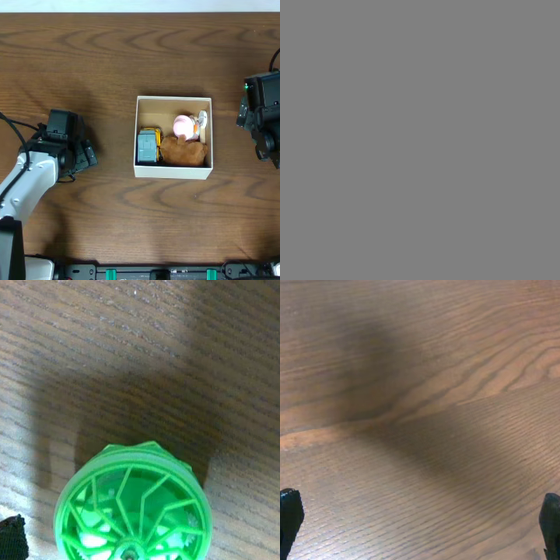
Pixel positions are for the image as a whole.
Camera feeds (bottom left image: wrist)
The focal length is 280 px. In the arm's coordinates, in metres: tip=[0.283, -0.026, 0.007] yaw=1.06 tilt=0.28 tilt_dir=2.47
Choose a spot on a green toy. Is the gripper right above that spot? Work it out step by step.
Green toy: pixel (132, 528)
Spot straight below the gripper: (155, 533)
Gap right in the image: about -0.008 m
Gap up in the image: about 0.006 m
Image right, in the arm's axes = (cos(yaw), sin(yaw)) = (cos(1.06), sin(1.06)) = (0.489, 0.872)
Image up, in the arm's axes = (-sin(yaw), cos(yaw)) = (-0.872, 0.489)
Move = gap right * image right + gap up * image up = -0.008 * (0.489, 0.872) + 0.006 * (-0.872, 0.489) = (-0.009, -0.004) m
Target = tip + move = (0.283, -0.026) + (-0.009, -0.004) = (0.274, -0.030) m
Length of the move = sqrt((-0.009)^2 + (-0.004)^2) = 0.010 m
Lined up (within 0.02 m)? 0.010 < 0.02, so yes
